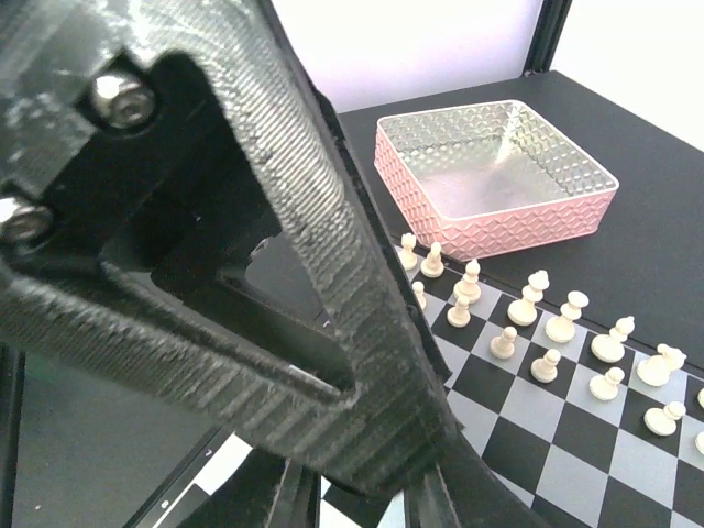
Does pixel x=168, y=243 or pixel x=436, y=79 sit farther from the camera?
pixel x=436, y=79

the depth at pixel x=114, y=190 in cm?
6.2 centimeters

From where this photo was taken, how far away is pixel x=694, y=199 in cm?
43.4 centimeters

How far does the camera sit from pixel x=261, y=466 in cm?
6.4 centimeters

